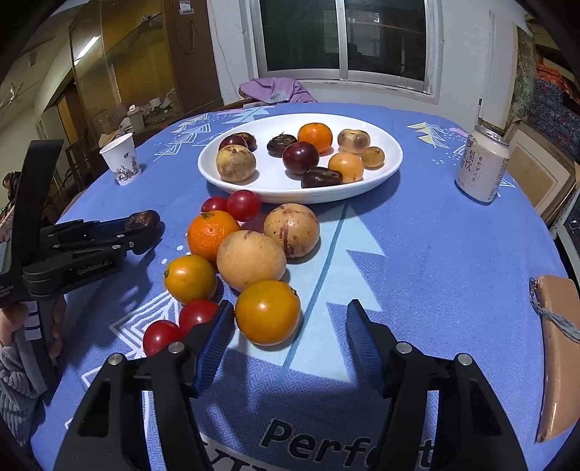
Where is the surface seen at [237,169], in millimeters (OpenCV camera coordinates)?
(-57, -82, 219)

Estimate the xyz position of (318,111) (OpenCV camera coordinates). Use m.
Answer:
(0.062, -0.308, 0.438)

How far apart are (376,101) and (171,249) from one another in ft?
4.43

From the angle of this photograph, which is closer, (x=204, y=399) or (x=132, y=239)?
(x=204, y=399)

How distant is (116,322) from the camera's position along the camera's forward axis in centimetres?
14.3

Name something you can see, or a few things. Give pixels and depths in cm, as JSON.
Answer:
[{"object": "yellow tomato", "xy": [267, 311], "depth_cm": 11.4}, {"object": "white plate", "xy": [363, 188], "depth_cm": 18.7}]

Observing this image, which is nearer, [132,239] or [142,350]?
[142,350]

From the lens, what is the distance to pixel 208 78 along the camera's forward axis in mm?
1041

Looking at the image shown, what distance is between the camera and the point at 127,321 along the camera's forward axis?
0.14 m

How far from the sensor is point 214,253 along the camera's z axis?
0.514 ft

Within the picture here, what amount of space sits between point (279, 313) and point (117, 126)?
1.99 meters

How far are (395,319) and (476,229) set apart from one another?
0.15m

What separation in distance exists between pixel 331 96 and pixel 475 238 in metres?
1.30

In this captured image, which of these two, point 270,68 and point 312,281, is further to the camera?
point 270,68

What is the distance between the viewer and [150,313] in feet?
0.49

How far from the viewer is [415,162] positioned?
0.28m

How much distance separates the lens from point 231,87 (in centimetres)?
117.1

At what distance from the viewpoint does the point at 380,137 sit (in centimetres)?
26.9
